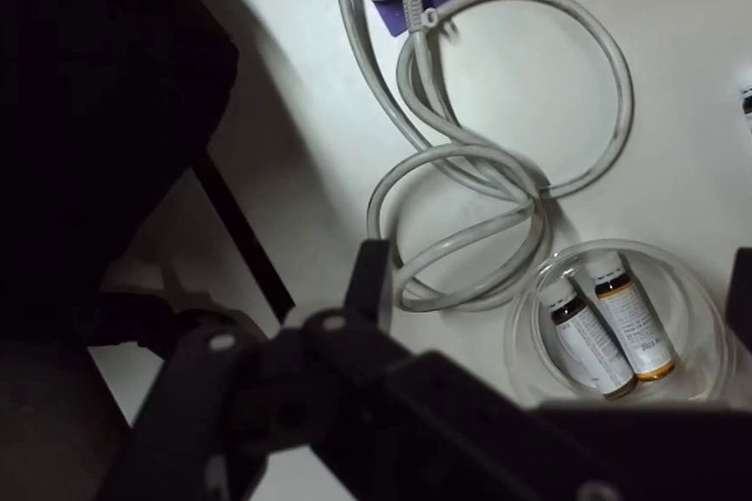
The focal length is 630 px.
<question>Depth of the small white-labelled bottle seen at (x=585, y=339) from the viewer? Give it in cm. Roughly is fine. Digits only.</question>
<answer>38</answer>
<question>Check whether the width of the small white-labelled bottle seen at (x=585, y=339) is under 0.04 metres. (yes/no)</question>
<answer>yes</answer>
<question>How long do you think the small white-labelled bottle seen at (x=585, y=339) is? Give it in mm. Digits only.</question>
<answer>79</answer>
